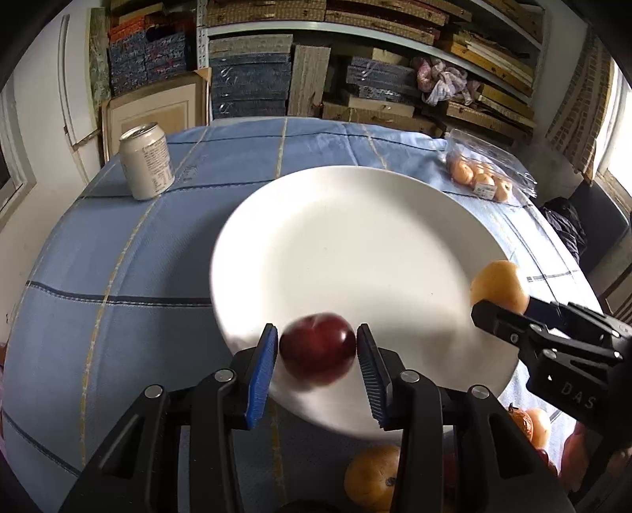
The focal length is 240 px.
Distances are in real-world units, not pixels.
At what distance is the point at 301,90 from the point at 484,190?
40.93 inches

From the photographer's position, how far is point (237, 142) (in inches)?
14.09

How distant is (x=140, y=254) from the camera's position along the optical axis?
19.2cm

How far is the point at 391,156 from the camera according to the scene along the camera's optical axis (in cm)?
36.5

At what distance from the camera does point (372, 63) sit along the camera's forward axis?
2.729ft

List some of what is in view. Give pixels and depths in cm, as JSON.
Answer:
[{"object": "blue checked cloth", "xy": [119, 276], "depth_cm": 17.4}, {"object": "yellow fruit", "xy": [499, 284], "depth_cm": 12.2}, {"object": "drink can", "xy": [147, 161], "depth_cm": 21.0}, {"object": "dark red plum", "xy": [317, 348], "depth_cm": 10.4}, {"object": "large white plate", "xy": [335, 244], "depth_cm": 21.5}]

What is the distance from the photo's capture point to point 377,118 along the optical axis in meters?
1.037

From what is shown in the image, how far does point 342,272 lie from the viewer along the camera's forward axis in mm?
197

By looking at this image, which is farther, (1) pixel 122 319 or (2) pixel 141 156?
(2) pixel 141 156

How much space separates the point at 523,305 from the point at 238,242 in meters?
0.205

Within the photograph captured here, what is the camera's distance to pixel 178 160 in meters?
0.312

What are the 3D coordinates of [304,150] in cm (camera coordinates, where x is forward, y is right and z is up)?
(34.5, -2.0, 18.2)

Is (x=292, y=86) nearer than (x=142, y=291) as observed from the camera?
No

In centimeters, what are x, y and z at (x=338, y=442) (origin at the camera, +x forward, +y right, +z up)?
(12.0, 1.3, -10.5)

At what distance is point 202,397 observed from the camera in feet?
0.201

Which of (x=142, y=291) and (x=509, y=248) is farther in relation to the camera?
(x=509, y=248)

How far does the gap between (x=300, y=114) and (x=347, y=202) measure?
1.085 metres

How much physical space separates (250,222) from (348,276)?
3.58 inches
